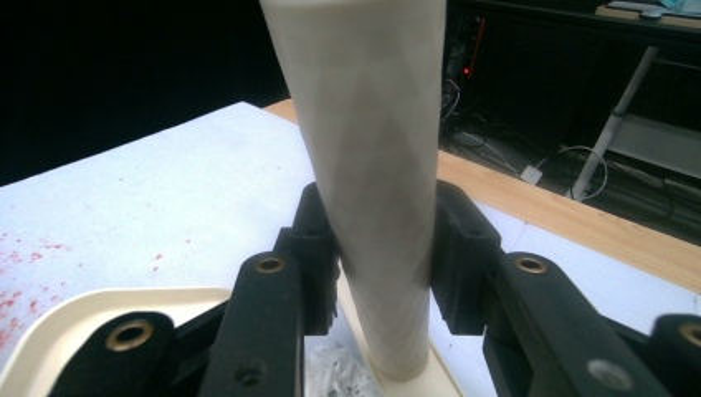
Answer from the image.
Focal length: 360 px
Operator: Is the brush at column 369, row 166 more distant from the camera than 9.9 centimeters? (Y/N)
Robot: N
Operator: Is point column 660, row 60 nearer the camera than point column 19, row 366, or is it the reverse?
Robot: The nearer one is point column 19, row 366.
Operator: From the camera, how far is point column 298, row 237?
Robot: It's about 7.9 centimeters away.
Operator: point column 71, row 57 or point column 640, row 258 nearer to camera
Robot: Point column 640, row 258 is in front.
